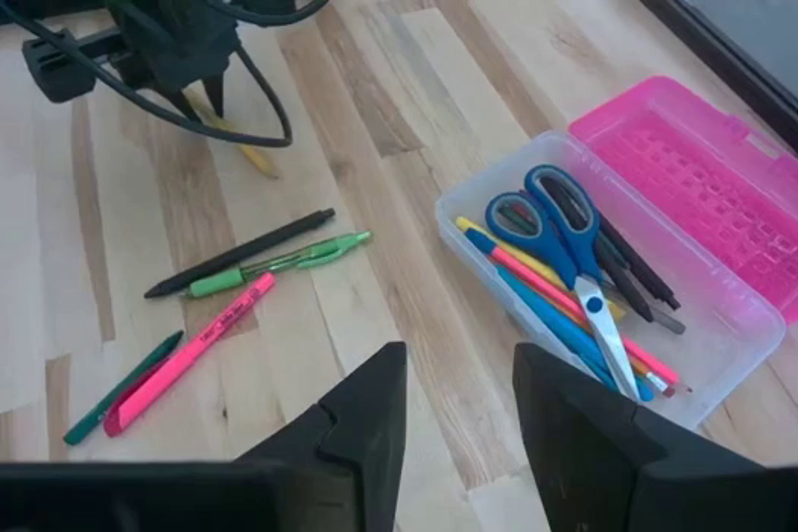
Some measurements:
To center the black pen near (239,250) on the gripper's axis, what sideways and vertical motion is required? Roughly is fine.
Aligning the claw with the black pen near (239,250) in the tool frame takes 14 centimetres to the left and 5 centimetres down.
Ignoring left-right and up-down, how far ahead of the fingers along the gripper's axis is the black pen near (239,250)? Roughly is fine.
25 centimetres from the fingertips.
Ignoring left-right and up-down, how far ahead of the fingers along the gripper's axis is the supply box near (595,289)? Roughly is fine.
22 centimetres from the fingertips.
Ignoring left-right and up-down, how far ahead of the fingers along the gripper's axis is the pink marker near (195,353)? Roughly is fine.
18 centimetres from the fingertips.
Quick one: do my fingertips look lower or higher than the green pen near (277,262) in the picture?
The fingertips are lower in the picture.
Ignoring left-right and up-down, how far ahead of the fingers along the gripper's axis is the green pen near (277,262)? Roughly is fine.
24 centimetres from the fingertips.
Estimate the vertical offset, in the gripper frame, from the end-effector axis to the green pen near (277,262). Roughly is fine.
In the gripper's frame, the vertical correction needed to align with the green pen near (277,262) is 6 centimetres down.
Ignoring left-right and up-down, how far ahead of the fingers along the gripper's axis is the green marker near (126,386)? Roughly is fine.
17 centimetres from the fingertips.
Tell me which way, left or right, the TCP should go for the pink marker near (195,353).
Going by the photo, left.
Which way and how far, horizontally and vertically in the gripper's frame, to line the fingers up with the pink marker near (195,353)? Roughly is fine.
Go 15 centimetres to the left and 10 centimetres down.
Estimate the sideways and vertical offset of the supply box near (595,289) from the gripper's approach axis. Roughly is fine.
In the gripper's own frame, pointing the fingers straight at the supply box near (595,289) calls for a shift of 11 centimetres to the right and 7 centimetres down.
